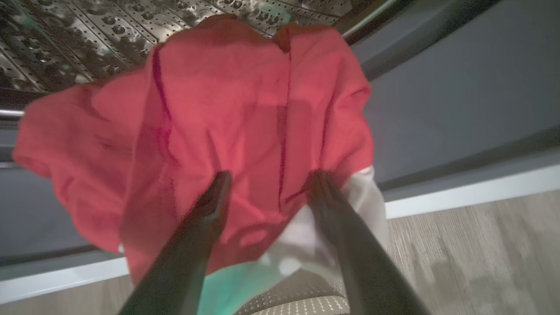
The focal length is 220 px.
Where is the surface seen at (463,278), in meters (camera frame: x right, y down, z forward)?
(0.381, 0.263, 0.425)

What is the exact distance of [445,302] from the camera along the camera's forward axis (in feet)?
1.35

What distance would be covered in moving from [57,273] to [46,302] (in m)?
0.45

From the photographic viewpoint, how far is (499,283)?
1.389 ft

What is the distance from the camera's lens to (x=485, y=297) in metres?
0.42

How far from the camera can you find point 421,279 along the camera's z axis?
425 mm

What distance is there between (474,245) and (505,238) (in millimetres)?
81

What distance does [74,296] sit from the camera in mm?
412

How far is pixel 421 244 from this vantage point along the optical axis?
1.455 feet

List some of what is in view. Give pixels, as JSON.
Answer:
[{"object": "steel drum", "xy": [88, 35]}]

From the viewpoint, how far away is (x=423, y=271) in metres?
0.43

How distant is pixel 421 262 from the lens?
0.43 meters

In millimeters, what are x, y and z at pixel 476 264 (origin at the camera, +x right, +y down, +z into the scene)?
(418, 239, 434)
